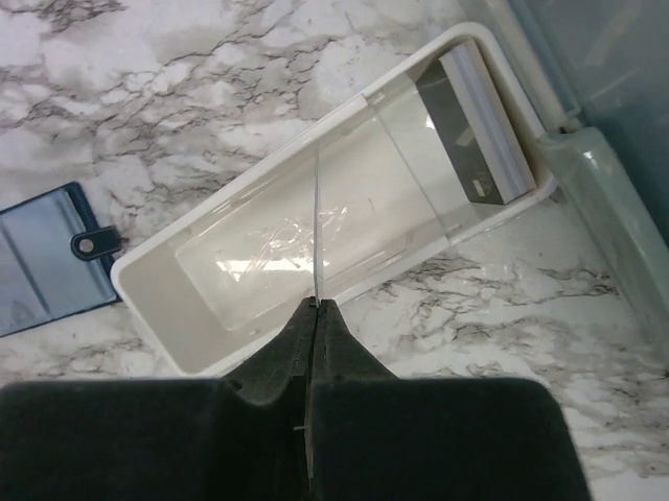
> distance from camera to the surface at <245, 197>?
11.9 in.
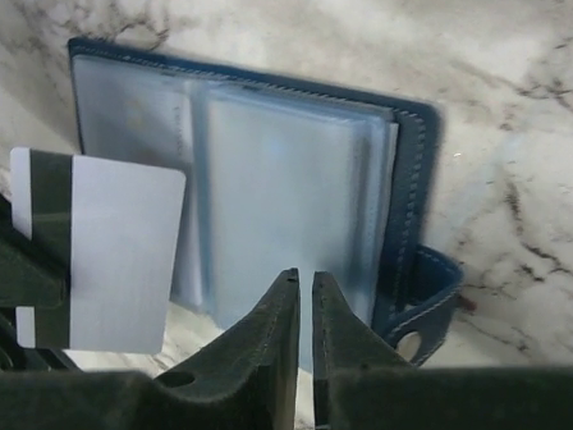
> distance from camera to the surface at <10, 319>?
14.5 in.
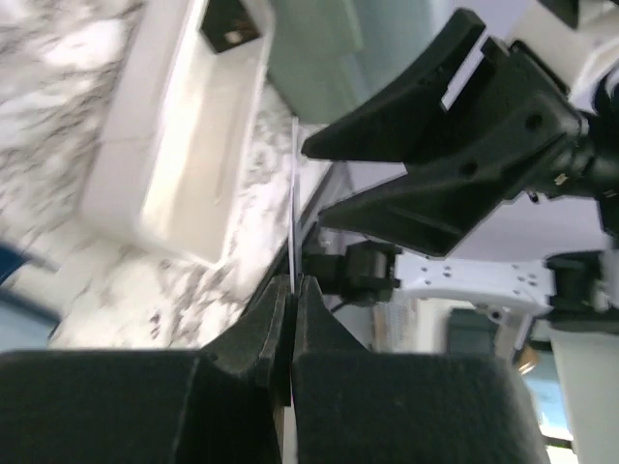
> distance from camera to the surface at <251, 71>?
13.8 in.
